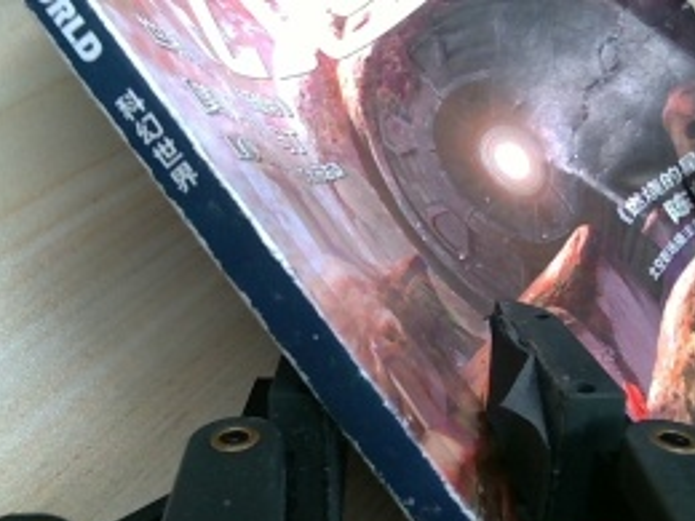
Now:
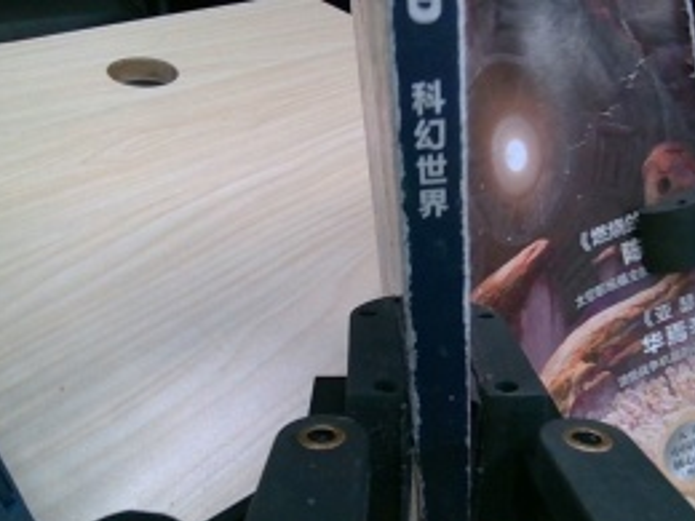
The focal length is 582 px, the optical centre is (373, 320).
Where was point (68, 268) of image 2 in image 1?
out of view
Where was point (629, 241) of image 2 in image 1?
moved
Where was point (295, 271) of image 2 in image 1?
out of view
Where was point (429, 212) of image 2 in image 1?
moved
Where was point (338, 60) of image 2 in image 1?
out of view
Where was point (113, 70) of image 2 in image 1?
out of view
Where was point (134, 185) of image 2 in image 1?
out of view
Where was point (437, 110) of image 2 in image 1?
moved
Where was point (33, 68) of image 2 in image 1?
out of view
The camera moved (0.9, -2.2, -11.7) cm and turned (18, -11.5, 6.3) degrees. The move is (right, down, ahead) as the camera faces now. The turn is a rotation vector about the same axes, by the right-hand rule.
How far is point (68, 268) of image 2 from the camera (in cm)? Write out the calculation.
Match in image 1: out of view, so can't triangulate
Depth ≈ 27.9 cm
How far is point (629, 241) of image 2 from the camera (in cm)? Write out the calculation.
Match in image 1: it moved, so can't triangulate
Depth ≈ 18.2 cm
